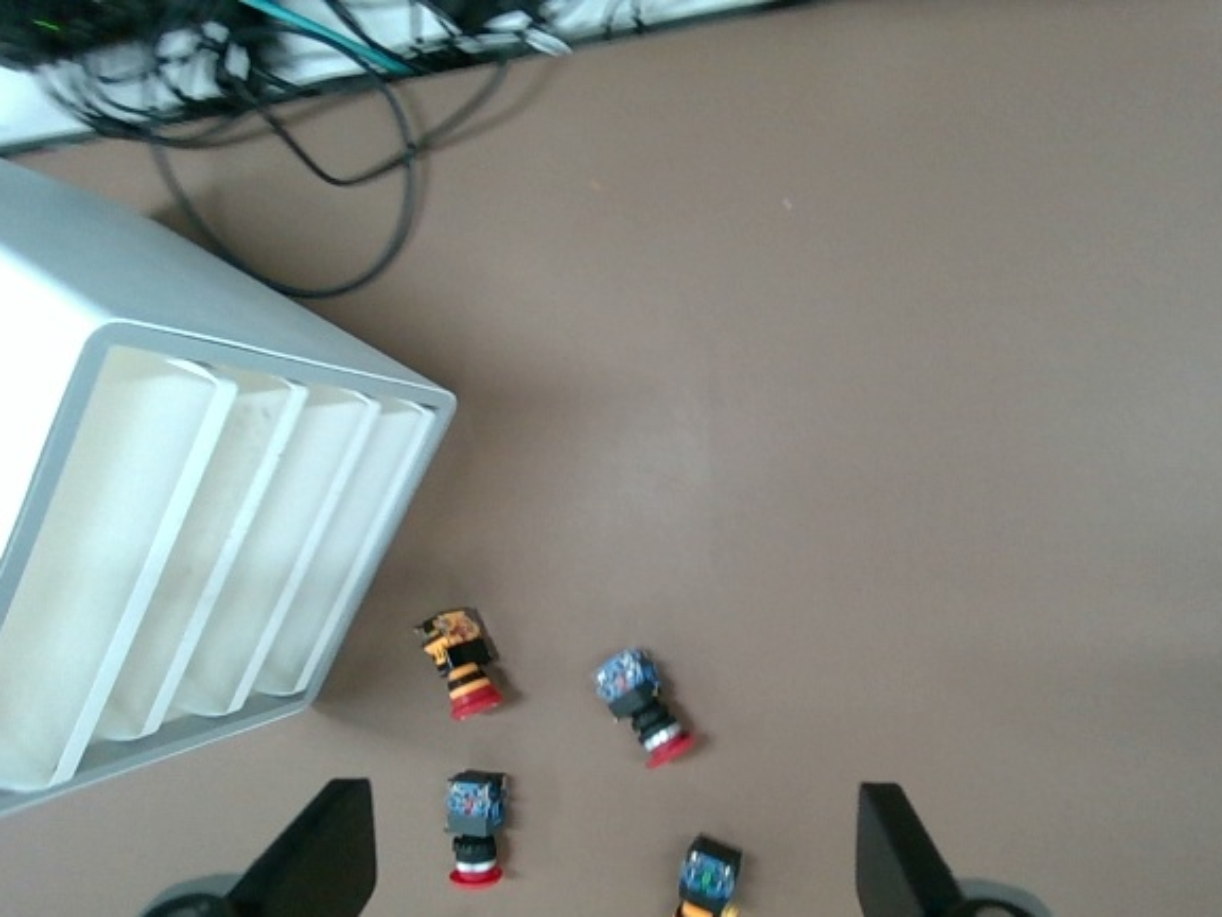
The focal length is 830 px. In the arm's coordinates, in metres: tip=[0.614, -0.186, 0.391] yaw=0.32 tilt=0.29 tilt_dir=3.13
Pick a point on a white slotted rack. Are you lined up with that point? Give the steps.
White slotted rack: at (172, 552)
Where the gripper would land: (816, 612)
Gap right in the image ≈ -0.330 m
Gap up in the image ≈ 0.050 m
Image right, in the arm's axes = (cos(yaw), sin(yaw)) = (cos(0.32), sin(0.32)) = (0.949, 0.315)
Image up, in the arm's axes = (-sin(yaw), cos(yaw)) = (-0.315, 0.949)
Move = gap right × image right + gap up × image up = -0.330 × (0.949, 0.315) + 0.050 × (-0.315, 0.949) = (-0.329, -0.057) m
New position = tip + move = (0.614, -0.186) + (-0.329, -0.057) = (0.285, -0.243) m
Length of the move = √((-0.329)² + (-0.057)²) = 0.334 m
Lined up (within 0.02 m)? 0.334 ≥ 0.02, so no
